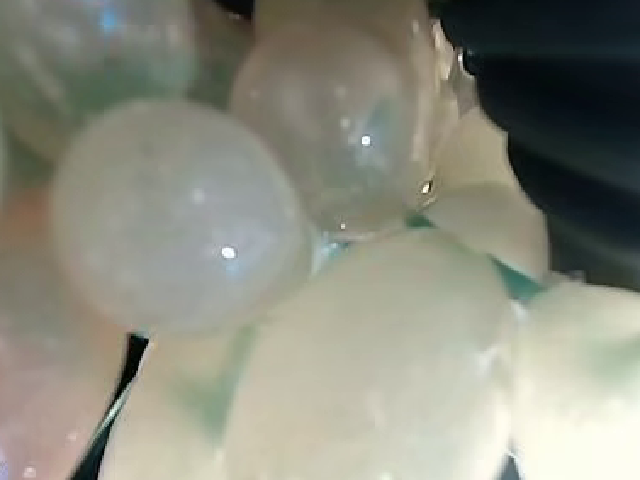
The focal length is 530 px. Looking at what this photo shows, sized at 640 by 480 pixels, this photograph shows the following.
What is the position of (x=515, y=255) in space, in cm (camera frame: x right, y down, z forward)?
(2.9, 0.2, 8.0)

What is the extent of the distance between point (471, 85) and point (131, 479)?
3.09 inches

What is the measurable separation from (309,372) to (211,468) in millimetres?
17

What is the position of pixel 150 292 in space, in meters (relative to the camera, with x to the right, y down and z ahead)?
(-0.020, 0.006, 0.062)

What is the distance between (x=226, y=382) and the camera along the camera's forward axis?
6.9cm

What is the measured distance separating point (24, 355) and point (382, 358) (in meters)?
0.04

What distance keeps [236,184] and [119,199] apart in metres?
0.01

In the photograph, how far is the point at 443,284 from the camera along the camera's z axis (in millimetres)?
63

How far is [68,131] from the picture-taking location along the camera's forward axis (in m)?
0.07

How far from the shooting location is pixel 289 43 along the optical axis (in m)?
0.07

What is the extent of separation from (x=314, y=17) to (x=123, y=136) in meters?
0.03

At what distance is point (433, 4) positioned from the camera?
6.7 cm

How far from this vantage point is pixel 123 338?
6.9 cm

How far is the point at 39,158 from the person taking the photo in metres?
0.07

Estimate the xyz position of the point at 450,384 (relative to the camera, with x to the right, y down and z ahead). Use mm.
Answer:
(14, 16, 57)

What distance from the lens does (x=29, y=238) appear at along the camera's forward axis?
6.6 centimetres

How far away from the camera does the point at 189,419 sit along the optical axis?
65 millimetres
